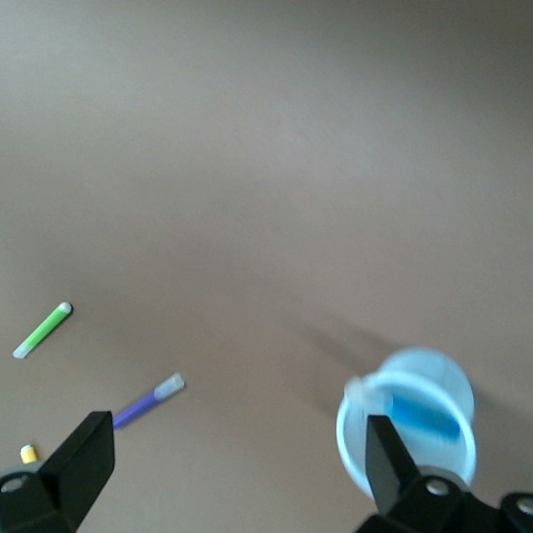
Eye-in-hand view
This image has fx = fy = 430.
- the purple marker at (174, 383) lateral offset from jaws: left by 95 millimetres
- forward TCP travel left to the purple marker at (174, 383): 305 millimetres
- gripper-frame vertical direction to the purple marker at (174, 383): down
